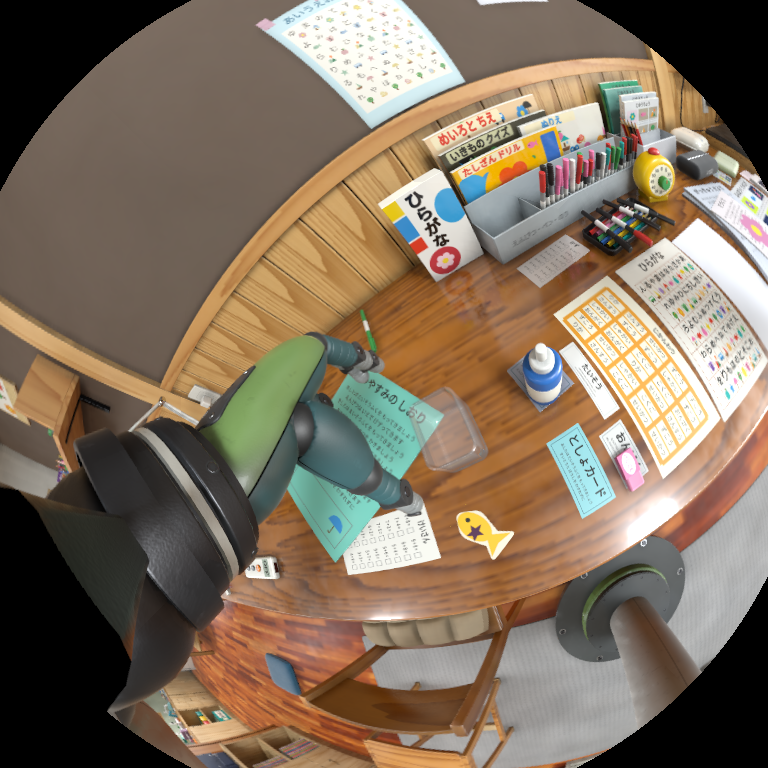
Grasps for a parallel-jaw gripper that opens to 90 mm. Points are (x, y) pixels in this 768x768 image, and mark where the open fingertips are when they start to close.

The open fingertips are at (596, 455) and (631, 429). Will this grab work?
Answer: No

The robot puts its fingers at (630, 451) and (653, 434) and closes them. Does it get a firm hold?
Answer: No

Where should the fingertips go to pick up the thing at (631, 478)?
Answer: [[613, 480], [642, 459]]

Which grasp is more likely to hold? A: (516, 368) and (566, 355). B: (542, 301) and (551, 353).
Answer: A

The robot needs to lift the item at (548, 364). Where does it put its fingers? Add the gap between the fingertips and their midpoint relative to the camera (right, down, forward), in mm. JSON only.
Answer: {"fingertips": [[519, 368], [564, 364]], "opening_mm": 47, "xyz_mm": [156, -18, 223]}

